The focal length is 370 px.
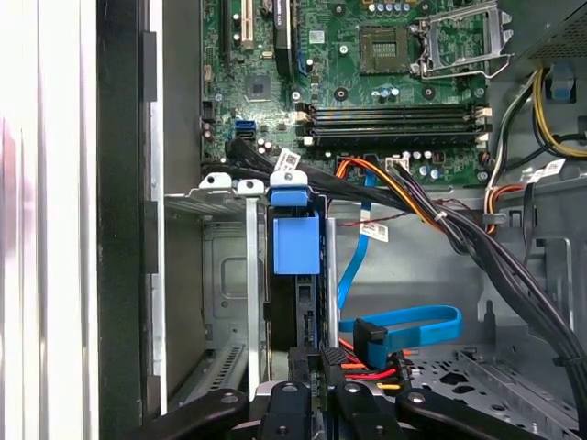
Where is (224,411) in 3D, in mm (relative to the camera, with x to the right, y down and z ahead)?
(-20, 55, 108)

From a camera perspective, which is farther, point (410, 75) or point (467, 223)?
point (410, 75)

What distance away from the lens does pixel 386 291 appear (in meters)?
0.328

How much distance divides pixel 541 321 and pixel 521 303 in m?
0.013

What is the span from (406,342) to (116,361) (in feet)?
0.444

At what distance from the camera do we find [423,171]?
0.304m

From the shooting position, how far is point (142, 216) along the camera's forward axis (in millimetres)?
158

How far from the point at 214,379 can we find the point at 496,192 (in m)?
0.256

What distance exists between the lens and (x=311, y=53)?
0.317 m

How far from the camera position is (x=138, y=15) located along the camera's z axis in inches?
6.21

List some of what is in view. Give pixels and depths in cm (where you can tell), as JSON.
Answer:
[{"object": "disk", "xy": [295, 247], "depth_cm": 17.0}, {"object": "metal drive cage", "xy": [224, 196], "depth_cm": 19.3}, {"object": "blue data cable", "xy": [415, 336]}]

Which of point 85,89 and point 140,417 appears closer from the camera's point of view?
point 140,417

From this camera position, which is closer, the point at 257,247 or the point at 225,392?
the point at 225,392

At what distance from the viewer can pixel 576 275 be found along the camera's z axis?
21.5 centimetres

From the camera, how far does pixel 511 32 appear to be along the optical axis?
0.284 meters

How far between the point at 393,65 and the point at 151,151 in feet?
0.780

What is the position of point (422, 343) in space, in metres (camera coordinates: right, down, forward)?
(0.066, 0.060, 0.183)

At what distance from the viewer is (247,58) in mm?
317
